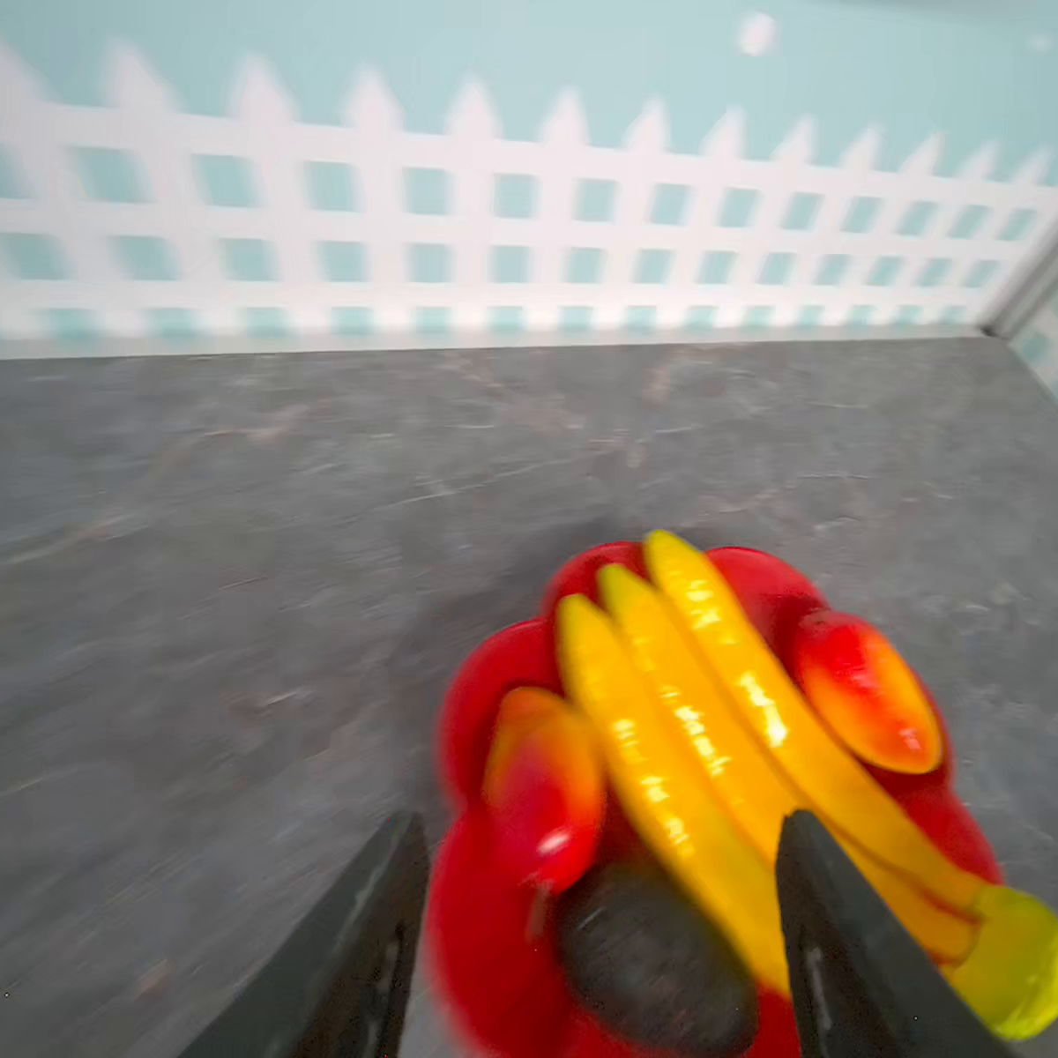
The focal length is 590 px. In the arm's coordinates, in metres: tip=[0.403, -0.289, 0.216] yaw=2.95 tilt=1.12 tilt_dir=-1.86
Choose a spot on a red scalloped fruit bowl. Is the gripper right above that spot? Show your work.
Red scalloped fruit bowl: at (511, 1008)
Where the gripper would land: (498, 938)
Error right in the picture ≈ 0.007 m
Error up in the picture ≈ -0.019 m
Picture right, in the arm's axes = (cos(yaw), sin(yaw)) = (cos(2.95), sin(2.95)) = (-0.982, 0.190)
Picture up, in the arm's axes = (-sin(yaw), cos(yaw)) = (-0.190, -0.982)
Move = error right × picture right + error up × picture up = 0.007 × (-0.982, 0.190) + (-0.019) × (-0.190, -0.982) = (-0.003, 0.020) m
New position = tip + move = (0.403, -0.289) + (-0.003, 0.020) = (0.400, -0.269) m
Length of the move = √((-0.003)² + 0.020²) = 0.02022 m
Lined up (within 0.02 m)? 0.02022 ≥ 0.02, so no
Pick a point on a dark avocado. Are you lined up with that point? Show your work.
Dark avocado: at (652, 972)
Where the gripper would land: (498, 938)
Error right in the picture ≈ 0.055 m
Error up in the picture ≈ -0.010 m
Picture right, in the arm's axes = (cos(yaw), sin(yaw)) = (cos(2.95), sin(2.95)) = (-0.982, 0.190)
Picture up, in the arm's axes = (-sin(yaw), cos(yaw)) = (-0.190, -0.982)
Move = error right × picture right + error up × picture up = 0.055 × (-0.982, 0.190) + (-0.010) × (-0.190, -0.982) = (-0.052, 0.020) m
New position = tip + move = (0.403, -0.289) + (-0.052, 0.020) = (0.351, -0.269) m
Length of the move = √((-0.052)² + 0.020²) = 0.056 m
Lined up (within 0.02 m)? 0.056 ≥ 0.02, so no
